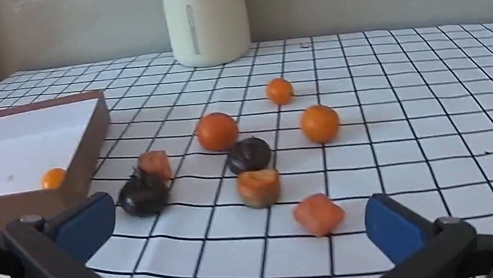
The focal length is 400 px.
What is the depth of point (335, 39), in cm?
66.0
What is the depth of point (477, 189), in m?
0.28
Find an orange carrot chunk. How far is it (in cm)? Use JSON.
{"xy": [314, 212], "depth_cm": 26.6}
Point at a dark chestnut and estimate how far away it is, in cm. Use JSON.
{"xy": [250, 155], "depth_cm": 34.9}
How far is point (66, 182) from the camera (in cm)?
31.1
